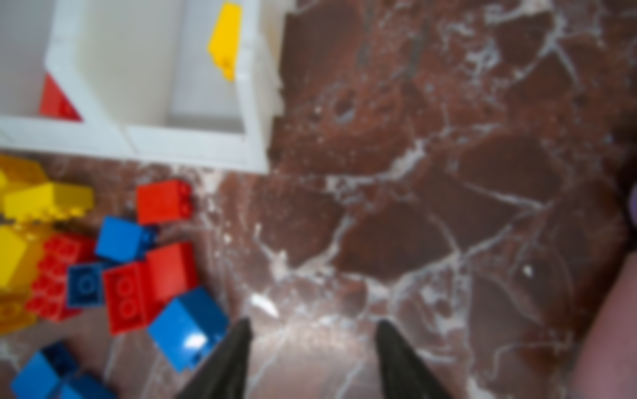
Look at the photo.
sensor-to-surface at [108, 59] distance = 15.2 cm.
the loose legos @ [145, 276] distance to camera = 18.3 cm.
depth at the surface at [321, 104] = 19.6 cm.
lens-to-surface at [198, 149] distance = 16.4 cm.
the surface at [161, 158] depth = 17.3 cm.
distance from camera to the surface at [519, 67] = 17.9 cm.
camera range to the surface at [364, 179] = 18.6 cm.
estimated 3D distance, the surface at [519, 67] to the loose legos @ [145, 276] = 34.0 cm.
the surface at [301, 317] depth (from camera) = 18.3 cm.
